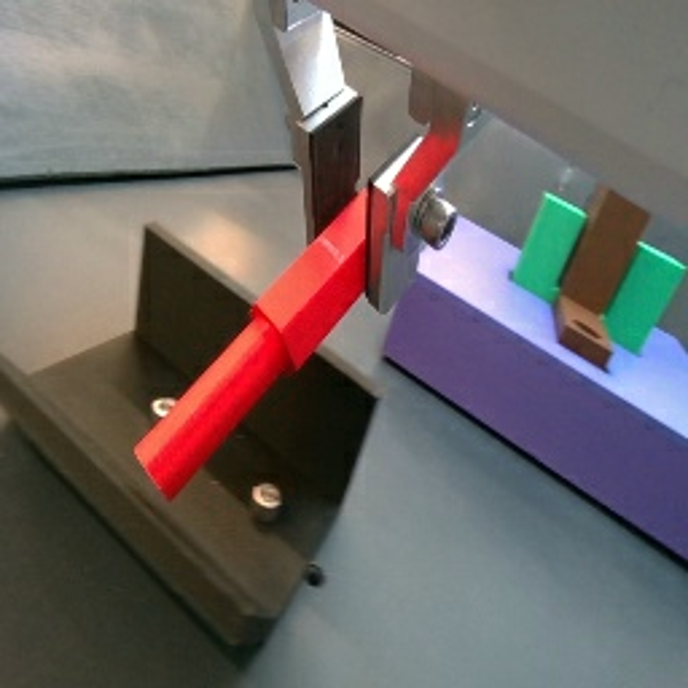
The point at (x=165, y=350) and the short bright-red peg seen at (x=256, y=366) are 104 mm apart.
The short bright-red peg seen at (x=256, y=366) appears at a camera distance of 110 mm.
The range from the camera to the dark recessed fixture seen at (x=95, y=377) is 173 mm.
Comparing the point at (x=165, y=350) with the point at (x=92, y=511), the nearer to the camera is the point at (x=92, y=511).
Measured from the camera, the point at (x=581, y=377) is 240 mm away.
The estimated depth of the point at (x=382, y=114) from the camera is 558 mm.
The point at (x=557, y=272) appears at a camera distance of 321 mm.
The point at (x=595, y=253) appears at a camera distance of 298 mm.
